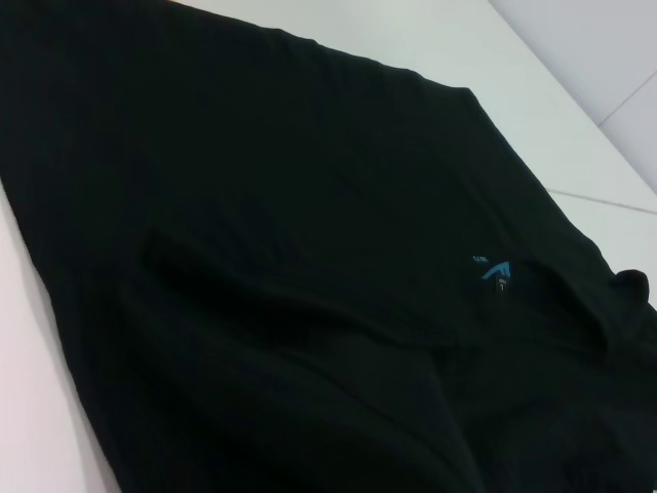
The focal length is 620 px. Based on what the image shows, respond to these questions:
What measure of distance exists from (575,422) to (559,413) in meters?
0.01

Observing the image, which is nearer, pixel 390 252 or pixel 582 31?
pixel 390 252

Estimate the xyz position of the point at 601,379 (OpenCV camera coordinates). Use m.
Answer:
(0.193, 0.089, 0.436)

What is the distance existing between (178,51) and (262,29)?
0.11 m

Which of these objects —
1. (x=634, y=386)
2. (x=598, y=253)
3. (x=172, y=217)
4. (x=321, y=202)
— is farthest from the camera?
(x=598, y=253)

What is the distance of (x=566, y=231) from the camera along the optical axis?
577 millimetres

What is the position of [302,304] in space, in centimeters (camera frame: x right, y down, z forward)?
(-0.9, 2.6, 30.2)

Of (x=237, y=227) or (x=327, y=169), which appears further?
(x=327, y=169)

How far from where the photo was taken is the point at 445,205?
1.565 ft

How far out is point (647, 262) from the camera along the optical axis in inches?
26.81

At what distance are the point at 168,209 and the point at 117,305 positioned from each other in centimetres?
6.7

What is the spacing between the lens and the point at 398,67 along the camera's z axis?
62.1 cm

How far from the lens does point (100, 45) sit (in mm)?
350

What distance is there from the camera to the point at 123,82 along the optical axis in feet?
1.12

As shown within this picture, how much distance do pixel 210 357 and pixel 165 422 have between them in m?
0.03

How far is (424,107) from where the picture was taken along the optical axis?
0.58m

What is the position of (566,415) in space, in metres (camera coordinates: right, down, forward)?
(0.146, 0.098, 0.376)

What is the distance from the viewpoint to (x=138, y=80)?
351 millimetres

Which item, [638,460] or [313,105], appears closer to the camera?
[638,460]

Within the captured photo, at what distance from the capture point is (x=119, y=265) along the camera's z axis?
26.1 cm

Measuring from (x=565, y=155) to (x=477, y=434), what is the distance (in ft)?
1.75

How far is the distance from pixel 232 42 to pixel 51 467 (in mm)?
332

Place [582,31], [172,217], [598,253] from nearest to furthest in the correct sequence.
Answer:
1. [172,217]
2. [598,253]
3. [582,31]
